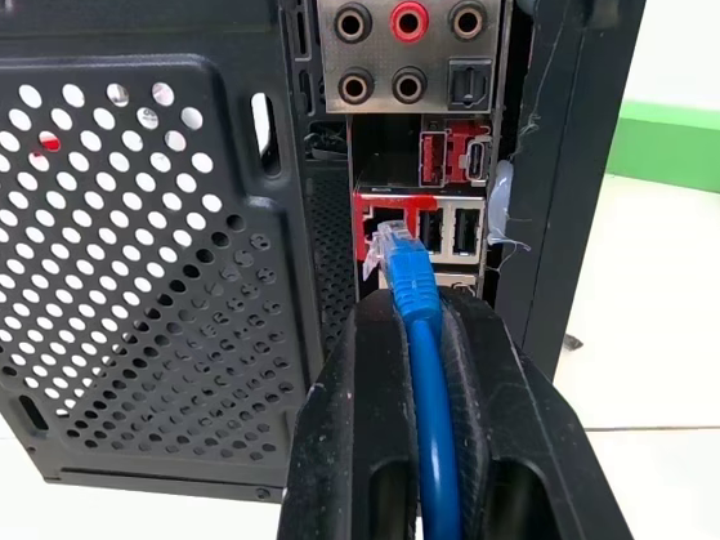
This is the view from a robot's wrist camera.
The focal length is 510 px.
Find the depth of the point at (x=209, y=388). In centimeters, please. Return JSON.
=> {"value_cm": 16.8}
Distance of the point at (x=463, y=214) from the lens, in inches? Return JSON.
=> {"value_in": 5.0}
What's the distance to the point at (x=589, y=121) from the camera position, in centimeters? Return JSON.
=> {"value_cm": 10.7}
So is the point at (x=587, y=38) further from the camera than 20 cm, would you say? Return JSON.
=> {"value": false}
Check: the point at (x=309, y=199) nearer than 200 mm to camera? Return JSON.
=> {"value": true}
